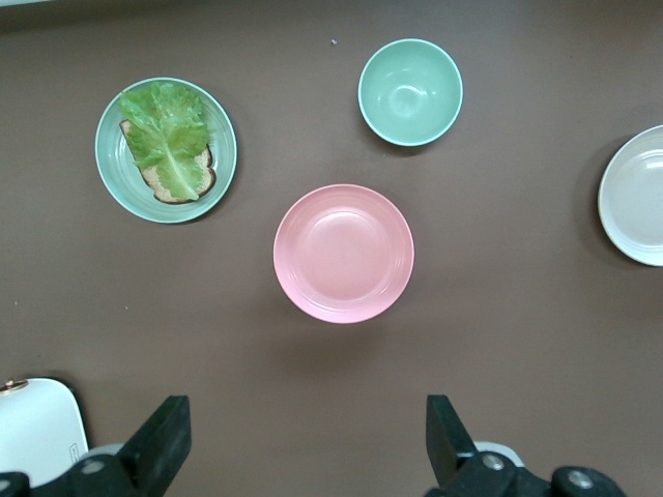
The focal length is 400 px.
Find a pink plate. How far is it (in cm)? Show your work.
Position in the image: (344, 254)
Endpoints: (274, 254), (414, 254)
Apparent size = 414 - 274 = 140 px
Actual size: about 19.8 cm
Depth = focal length * actual size / apparent size = 400 * 19.8 / 140 = 56.6 cm
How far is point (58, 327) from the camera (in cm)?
61.1
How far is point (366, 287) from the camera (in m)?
0.58
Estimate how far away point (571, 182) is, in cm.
57.1
